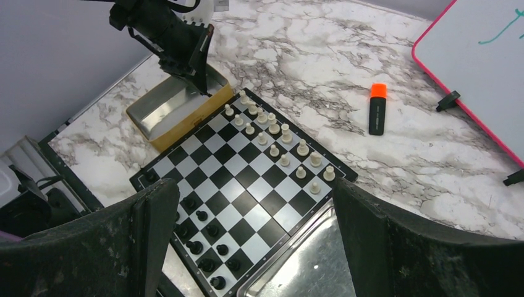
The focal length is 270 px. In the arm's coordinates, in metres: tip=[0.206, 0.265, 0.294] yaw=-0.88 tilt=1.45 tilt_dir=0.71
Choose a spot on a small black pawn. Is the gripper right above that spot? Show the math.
Small black pawn: pixel (195, 245)
Going straight down, the gripper lands at: (293, 267)
Gap right in the image ≈ -0.141 m
Gap up in the image ≈ 0.031 m
Image right, in the arm's axes = (cos(yaw), sin(yaw)) = (cos(-0.88), sin(-0.88)) = (0.637, -0.771)
Image up, in the arm's axes = (-sin(yaw), cos(yaw)) = (0.771, 0.637)
Move = gap right × image right + gap up × image up = -0.141 × (0.637, -0.771) + 0.031 × (0.771, 0.637) = (-0.066, 0.128) m
Goal = tip + move = (0.206, 0.265) + (-0.066, 0.128) = (0.140, 0.393) m
Distance to move = √((-0.066)² + 0.128²) = 0.144 m
Lined up (within 0.02 m)? 0.144 ≥ 0.02, so no
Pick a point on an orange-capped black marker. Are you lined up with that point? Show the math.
Orange-capped black marker: pixel (379, 89)
Going straight down, the gripper lands at: (293, 267)
Gap right in the image ≈ 0.176 m
Gap up in the image ≈ 0.292 m
Image right, in the arm's axes = (cos(yaw), sin(yaw)) = (cos(-0.88), sin(-0.88)) = (0.637, -0.771)
Image up, in the arm's axes = (-sin(yaw), cos(yaw)) = (0.771, 0.637)
Move = gap right × image right + gap up × image up = 0.176 × (0.637, -0.771) + 0.292 × (0.771, 0.637) = (0.337, 0.050) m
Goal = tip + move = (0.206, 0.265) + (0.337, 0.050) = (0.543, 0.315) m
Distance to move = √(0.337² + 0.050²) = 0.341 m
Lined up (within 0.02 m)? 0.341 ≥ 0.02, so no
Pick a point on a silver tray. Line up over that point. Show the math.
Silver tray: pixel (306, 270)
Going straight down, the gripper lands at: (293, 267)
Gap right in the image ≈ 0.019 m
Gap up in the image ≈ -0.004 m
Image right, in the arm's axes = (cos(yaw), sin(yaw)) = (cos(-0.88), sin(-0.88)) = (0.637, -0.771)
Image up, in the arm's axes = (-sin(yaw), cos(yaw)) = (0.771, 0.637)
Move = gap right × image right + gap up × image up = 0.019 × (0.637, -0.771) + (-0.004) × (0.771, 0.637) = (0.009, -0.017) m
Goal = tip + move = (0.206, 0.265) + (0.009, -0.017) = (0.215, 0.248) m
Distance to move = √(0.009² + (-0.017)²) = 0.019 m
Already lined up (within 0.02 m)? 0.019 < 0.02, so yes
